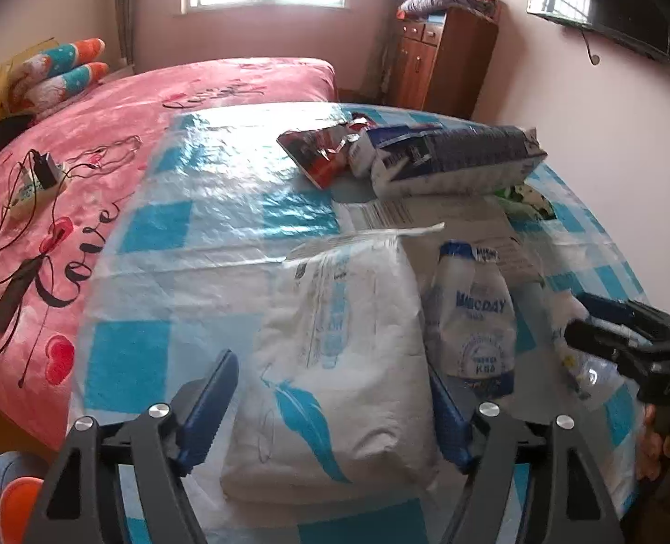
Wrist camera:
Which of these is closer to the viewer: point x=464, y=422 or point x=459, y=162?

point x=464, y=422

Tell me the distance from the viewpoint to the blue feather. In cm, please. Roughly is fine. Don't use digits.

nine centimetres

Where in the image can you see the pink cover?

x=95, y=170

The brown wooden cupboard or point x=278, y=166: which one is farther away from the camera?

the brown wooden cupboard

point x=211, y=357 or point x=252, y=212 nearer to camera

point x=211, y=357

Point to a red wrapper.

x=323, y=151

